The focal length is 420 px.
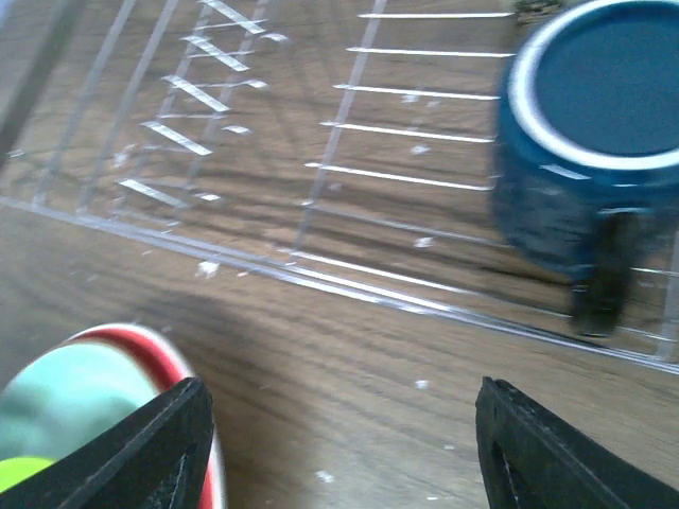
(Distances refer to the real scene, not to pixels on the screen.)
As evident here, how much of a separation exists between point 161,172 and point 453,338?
0.282 metres

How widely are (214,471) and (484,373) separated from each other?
0.494 ft

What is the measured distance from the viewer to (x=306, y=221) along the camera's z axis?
0.970ft

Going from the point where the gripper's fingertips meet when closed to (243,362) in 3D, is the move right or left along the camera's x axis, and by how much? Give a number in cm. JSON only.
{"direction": "left", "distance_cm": 6.5}

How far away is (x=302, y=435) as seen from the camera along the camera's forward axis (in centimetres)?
25.2

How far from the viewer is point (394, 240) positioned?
0.268 metres

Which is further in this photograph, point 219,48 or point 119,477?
point 219,48

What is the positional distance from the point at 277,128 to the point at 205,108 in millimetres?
84

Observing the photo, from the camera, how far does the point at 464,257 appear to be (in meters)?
0.249

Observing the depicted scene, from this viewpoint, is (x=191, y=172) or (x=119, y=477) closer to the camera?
(x=119, y=477)

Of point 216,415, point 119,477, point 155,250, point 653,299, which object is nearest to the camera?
point 119,477

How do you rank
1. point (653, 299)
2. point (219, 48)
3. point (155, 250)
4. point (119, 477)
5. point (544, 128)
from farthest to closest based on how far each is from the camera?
point (219, 48) → point (155, 250) → point (653, 299) → point (544, 128) → point (119, 477)

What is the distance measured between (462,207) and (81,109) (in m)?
0.411

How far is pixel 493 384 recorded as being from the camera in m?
0.086

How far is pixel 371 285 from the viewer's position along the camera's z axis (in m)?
0.264

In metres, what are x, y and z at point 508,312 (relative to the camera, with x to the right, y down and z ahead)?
(0.096, 0.032, 0.231)

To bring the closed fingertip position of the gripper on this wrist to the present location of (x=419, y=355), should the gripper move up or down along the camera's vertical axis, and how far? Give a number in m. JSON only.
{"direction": "down", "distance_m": 0.025}

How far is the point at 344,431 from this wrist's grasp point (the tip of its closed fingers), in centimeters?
16.4

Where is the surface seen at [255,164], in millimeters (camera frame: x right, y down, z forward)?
(-65, -71, 327)

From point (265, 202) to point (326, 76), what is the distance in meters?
0.113

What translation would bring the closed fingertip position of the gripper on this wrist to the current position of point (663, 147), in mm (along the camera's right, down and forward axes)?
(98, -67, 30)

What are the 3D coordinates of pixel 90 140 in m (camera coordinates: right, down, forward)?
(-0.248, -0.115, 0.413)

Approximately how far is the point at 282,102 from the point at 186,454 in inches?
11.96

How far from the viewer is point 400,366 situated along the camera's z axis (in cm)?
24.3

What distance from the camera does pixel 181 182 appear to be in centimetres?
35.0

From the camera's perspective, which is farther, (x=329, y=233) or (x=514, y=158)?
(x=329, y=233)

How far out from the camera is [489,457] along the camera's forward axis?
0.283 ft
